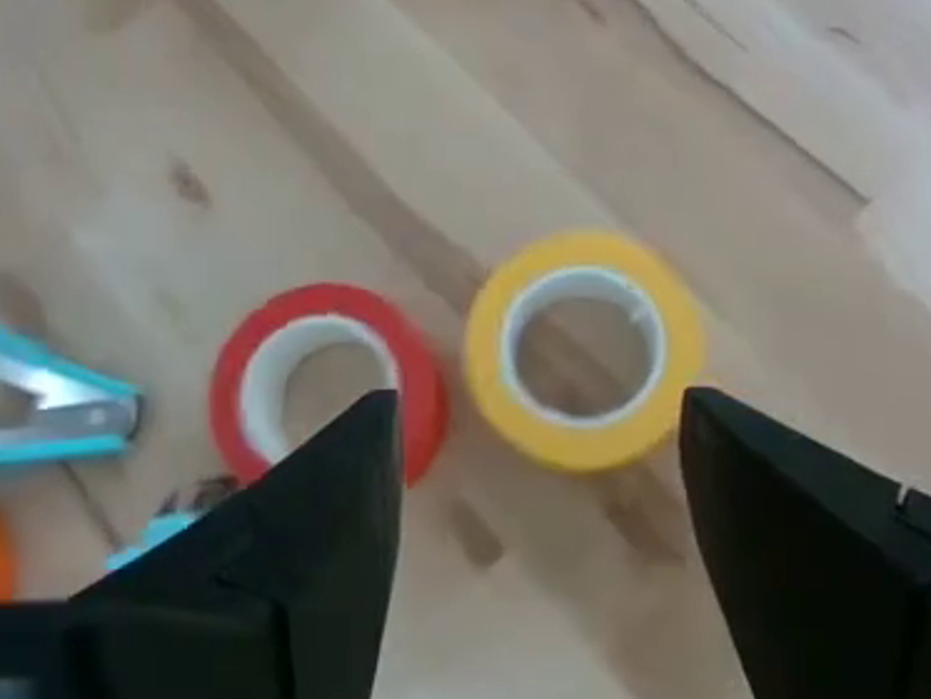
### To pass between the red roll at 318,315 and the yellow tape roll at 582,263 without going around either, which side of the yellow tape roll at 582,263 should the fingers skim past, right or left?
left

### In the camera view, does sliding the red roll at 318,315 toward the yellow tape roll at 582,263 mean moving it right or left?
right

